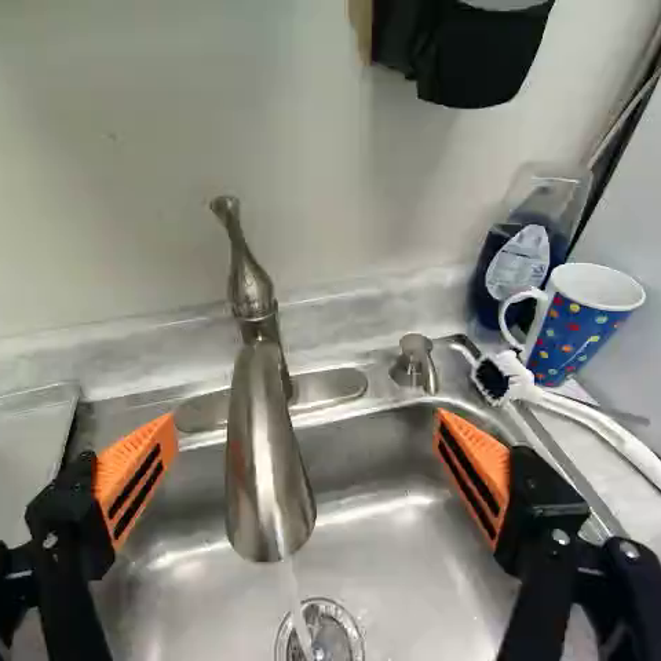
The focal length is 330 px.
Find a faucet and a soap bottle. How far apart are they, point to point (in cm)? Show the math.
Faucet: at (269, 496), depth: about 17.3 cm
Soap bottle: at (526, 244), depth: about 38.5 cm
Offset in the image plane: about 34.6 cm
Depth offset = 38.5 - 17.3 = 21.2 cm
Distance = sqrt(offset in the image plane^2 + depth offset^2) = sqrt(34.6^2 + 21.2^2) = 40.6 cm
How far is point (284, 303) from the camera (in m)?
0.453
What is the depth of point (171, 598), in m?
0.453
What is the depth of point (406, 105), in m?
0.332
